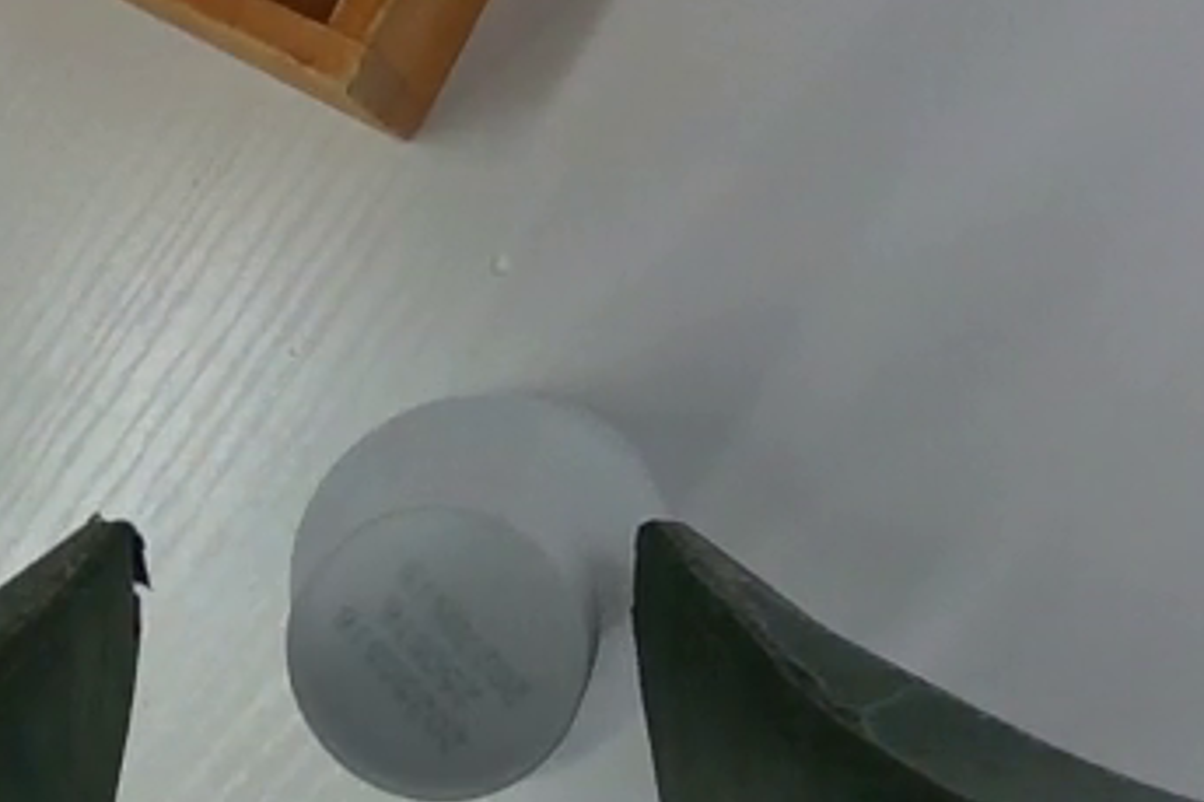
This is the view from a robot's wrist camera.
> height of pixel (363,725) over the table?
Approximately 3.9 inches.
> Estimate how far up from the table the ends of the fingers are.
Approximately 3.0 inches.
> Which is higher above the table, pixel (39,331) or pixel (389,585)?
Pixel (389,585).
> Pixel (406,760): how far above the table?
Approximately 3.9 inches.
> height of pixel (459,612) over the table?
Approximately 3.9 inches.
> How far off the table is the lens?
Approximately 8.8 inches.
